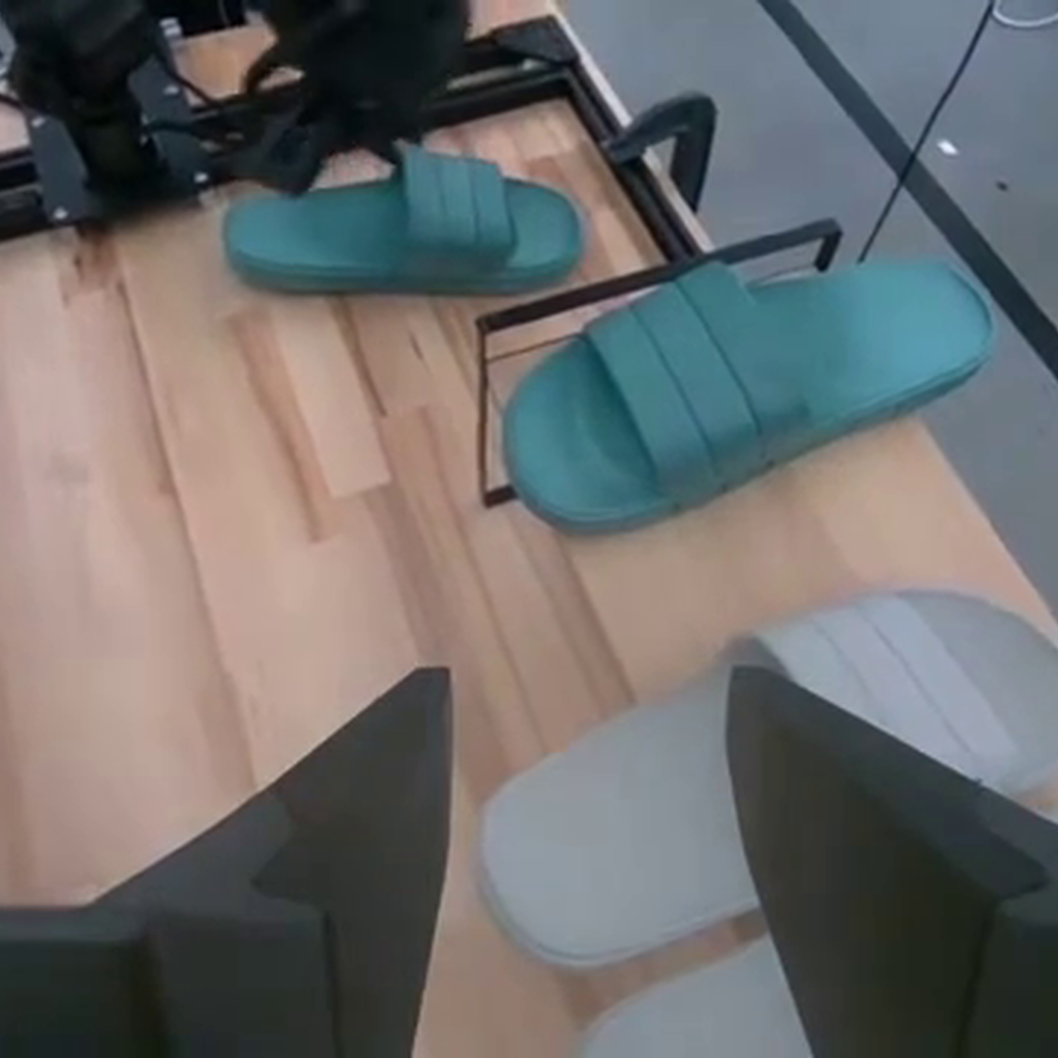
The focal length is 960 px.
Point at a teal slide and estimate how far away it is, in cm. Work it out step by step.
Pixel: (718, 377)
Edges: (694, 272), (779, 462)
Apparent size = sqrt((779 - 694)^2 + (462 - 272)^2) = 208 px
Physical size ≈ 9.9 cm
Distance from the camera = focal length * physical size / apparent size = 960 * 9.9 / 208 = 45.7 cm
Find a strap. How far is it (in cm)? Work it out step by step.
Pixel: (465, 236)
Edges: (407, 208), (506, 208)
Apparent size = 506 - 407 = 99 px
Physical size ≈ 6.9 cm
Distance from the camera = focal length * physical size / apparent size = 960 * 6.9 / 99 = 66.9 cm
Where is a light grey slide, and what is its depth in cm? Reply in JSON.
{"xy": [615, 871], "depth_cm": 34.8}
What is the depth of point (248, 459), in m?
0.64
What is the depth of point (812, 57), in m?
2.14
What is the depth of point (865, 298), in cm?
47.3
